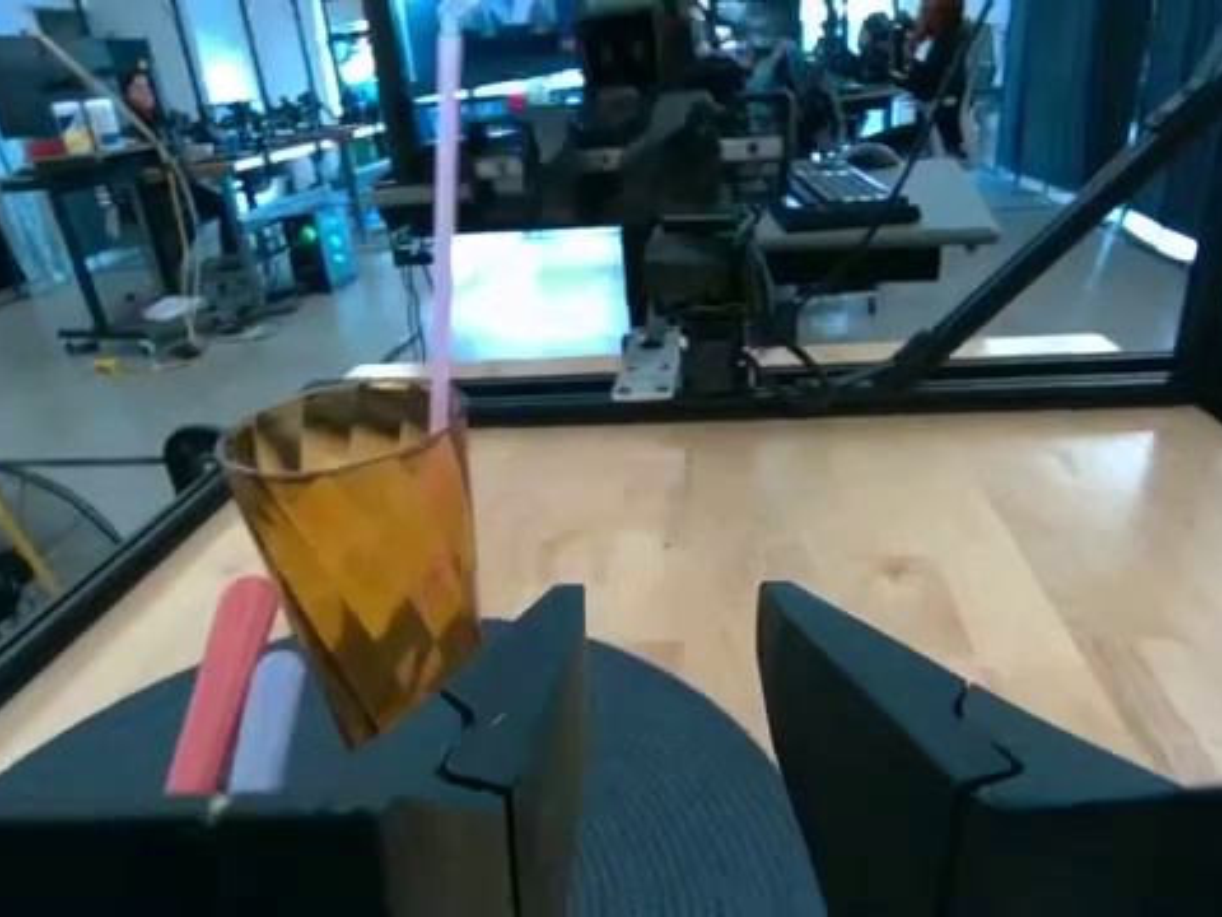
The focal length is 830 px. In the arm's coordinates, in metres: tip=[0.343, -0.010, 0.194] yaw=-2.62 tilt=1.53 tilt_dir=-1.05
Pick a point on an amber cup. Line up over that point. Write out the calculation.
Amber cup: pixel (347, 482)
Going straight down, the gripper lands: below the picture
Error right in the picture ≈ -0.095 m
Error up in the picture ≈ 0.155 m
Picture right, in the arm's axes = (cos(yaw), sin(yaw)) = (cos(-2.62), sin(-2.62)) = (-0.867, -0.498)
Picture up, in the arm's axes = (-sin(yaw), cos(yaw)) = (0.498, -0.867)
Move = error right × picture right + error up × picture up = -0.095 × (-0.867, -0.498) + 0.155 × (0.498, -0.867) = (0.160, -0.087) m
New position = tip + move = (0.343, -0.010) + (0.160, -0.087) = (0.503, -0.097) m
Length of the move = √(0.160² + (-0.087)²) = 0.182 m
Lined up before moving (within 0.02 m)? 0.182 ≥ 0.02, so no
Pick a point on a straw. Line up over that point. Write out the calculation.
Straw: pixel (449, 47)
Going straight down, the gripper lands: below the picture
Error right in the picture ≈ -0.052 m
Error up in the picture ≈ 0.215 m
Picture right, in the arm's axes = (cos(yaw), sin(yaw)) = (cos(-2.62), sin(-2.62)) = (-0.867, -0.498)
Picture up, in the arm's axes = (-sin(yaw), cos(yaw)) = (0.498, -0.867)
Move = error right × picture right + error up × picture up = -0.052 × (-0.867, -0.498) + 0.215 × (0.498, -0.867) = (0.152, -0.161) m
New position = tip + move = (0.343, -0.010) + (0.152, -0.161) = (0.495, -0.171) m
Length of the move = √(0.152² + (-0.161)²) = 0.221 m
Lined up before moving (within 0.02 m)? 0.221 ≥ 0.02, so no
